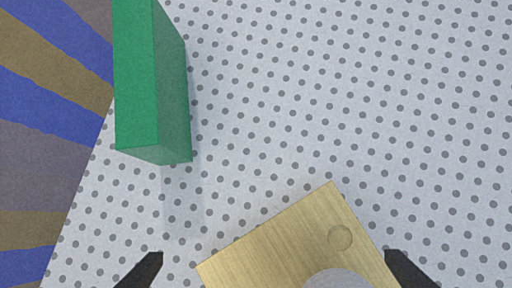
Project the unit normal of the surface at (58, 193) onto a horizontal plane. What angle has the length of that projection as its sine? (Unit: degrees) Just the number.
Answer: 90
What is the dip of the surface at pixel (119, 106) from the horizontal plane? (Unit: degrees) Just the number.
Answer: 0
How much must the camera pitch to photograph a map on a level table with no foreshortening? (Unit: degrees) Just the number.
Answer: 12
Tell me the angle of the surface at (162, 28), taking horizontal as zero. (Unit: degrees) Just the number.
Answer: 90
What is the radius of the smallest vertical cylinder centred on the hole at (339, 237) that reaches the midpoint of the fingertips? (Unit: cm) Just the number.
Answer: 4
